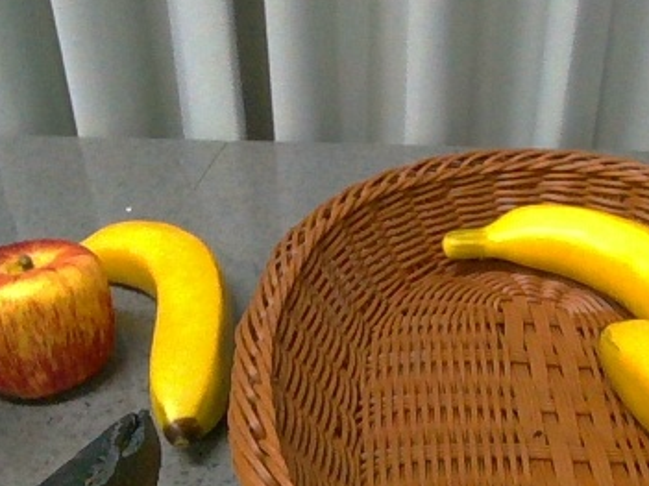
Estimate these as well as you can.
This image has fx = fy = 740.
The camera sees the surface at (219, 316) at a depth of 14 in.
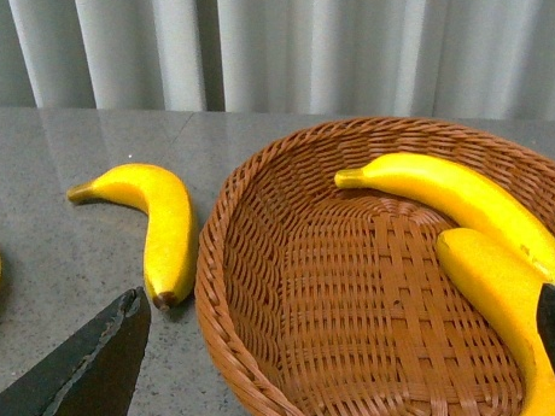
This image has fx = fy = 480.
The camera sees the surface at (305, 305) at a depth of 12 in.
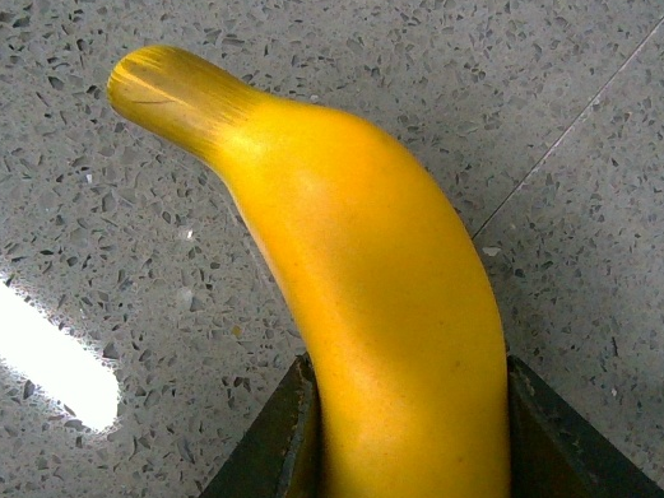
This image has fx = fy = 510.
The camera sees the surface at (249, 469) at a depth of 3 in.
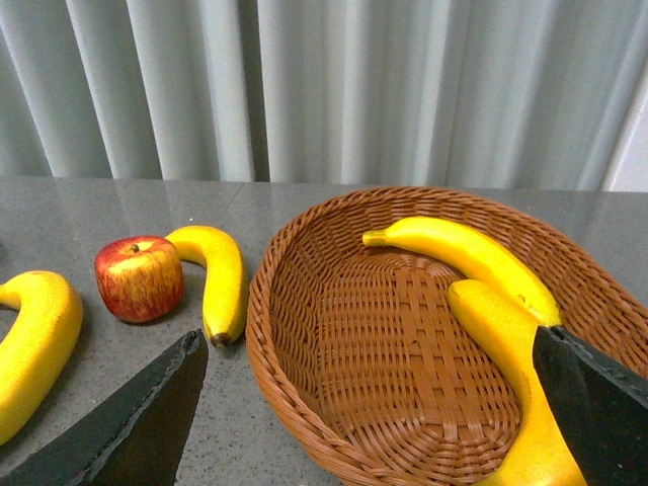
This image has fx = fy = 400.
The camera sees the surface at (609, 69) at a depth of 22 in.
